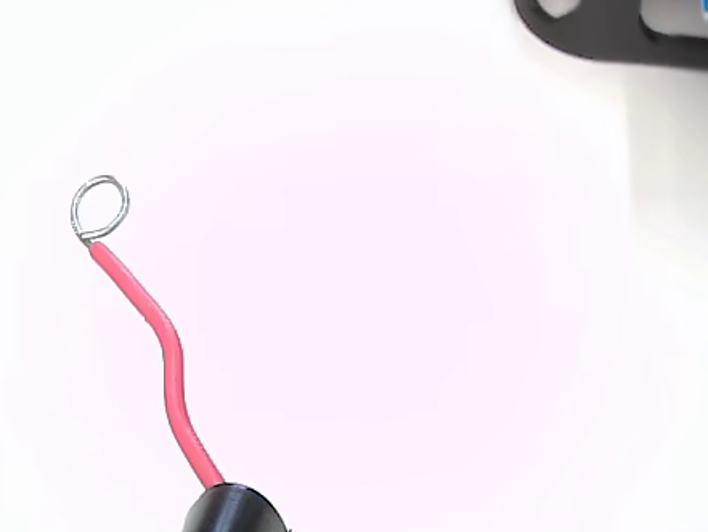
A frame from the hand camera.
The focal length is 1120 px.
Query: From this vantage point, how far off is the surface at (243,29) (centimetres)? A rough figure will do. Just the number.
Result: 38
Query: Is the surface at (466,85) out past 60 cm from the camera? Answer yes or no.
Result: no
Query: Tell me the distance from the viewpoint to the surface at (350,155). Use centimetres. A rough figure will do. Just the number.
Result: 35
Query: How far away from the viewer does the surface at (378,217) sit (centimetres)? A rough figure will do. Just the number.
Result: 33
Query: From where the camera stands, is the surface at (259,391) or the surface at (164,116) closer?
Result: surface at (259,391)
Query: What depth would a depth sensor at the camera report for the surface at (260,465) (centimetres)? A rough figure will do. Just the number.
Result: 29
